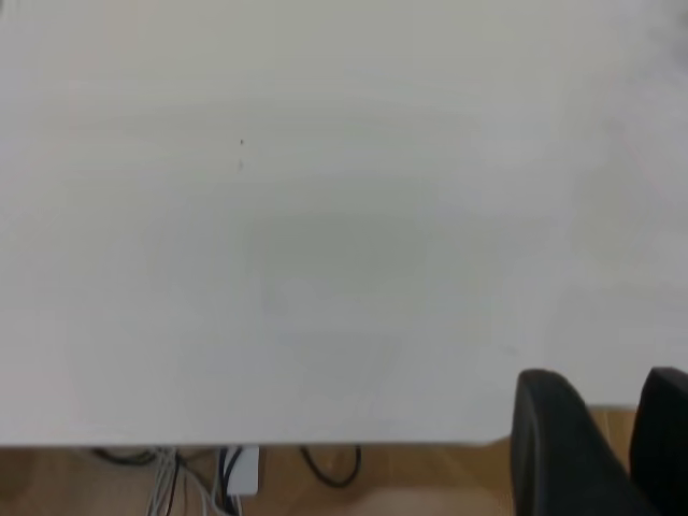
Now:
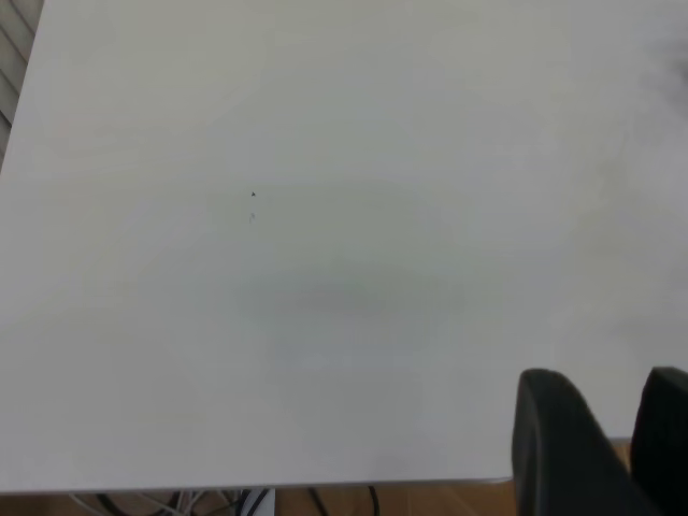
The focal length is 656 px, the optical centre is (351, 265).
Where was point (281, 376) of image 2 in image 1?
[269, 335]
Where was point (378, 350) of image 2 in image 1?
[368, 312]
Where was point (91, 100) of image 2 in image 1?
[75, 39]
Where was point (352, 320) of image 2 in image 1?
[342, 281]
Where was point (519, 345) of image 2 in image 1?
[510, 310]
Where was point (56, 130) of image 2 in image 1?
[37, 71]
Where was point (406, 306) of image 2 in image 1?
[398, 268]
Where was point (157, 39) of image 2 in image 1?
out of view
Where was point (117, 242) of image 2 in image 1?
[102, 192]
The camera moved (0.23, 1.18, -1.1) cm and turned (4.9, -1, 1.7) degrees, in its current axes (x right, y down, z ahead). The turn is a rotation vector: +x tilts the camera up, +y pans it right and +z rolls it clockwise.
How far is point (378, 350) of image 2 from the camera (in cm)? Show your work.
In image 1: (368, 312)
Lens distortion: small
With the camera's turn undone = (368, 312) rotated by (-4.9, 1, -1.7) degrees = (382, 368)
Disparity in y = 368 - 350 = 18 px
Pixels from centre = 368 - 265 = 103 px
Depth = (focal length × move down - pixels from centre × move ahead) / disparity = (656 × 1.18 - 103 × (-1.1)) / 18 = (774.08 - (-113.3)) / 18 = 887.38 / 18 = 49.3 cm
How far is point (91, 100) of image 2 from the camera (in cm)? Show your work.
In image 1: (75, 39)
Lens distortion: small
With the camera's turn undone = (75, 39) rotated by (-4.9, 1, -1.7) degrees = (89, 109)
Disparity in y = 109 - 100 = 9 px, too small to triangulate
Depth ≈ 60.8 cm
